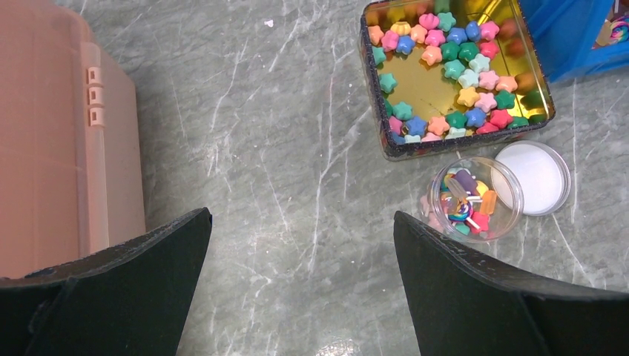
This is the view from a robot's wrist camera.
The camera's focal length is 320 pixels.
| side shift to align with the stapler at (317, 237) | stapler not visible |
| the rectangular gold tin at (424, 93) left/right from fingers | right by 13.6 cm |
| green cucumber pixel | no green cucumber in view |
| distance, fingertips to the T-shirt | not in frame |
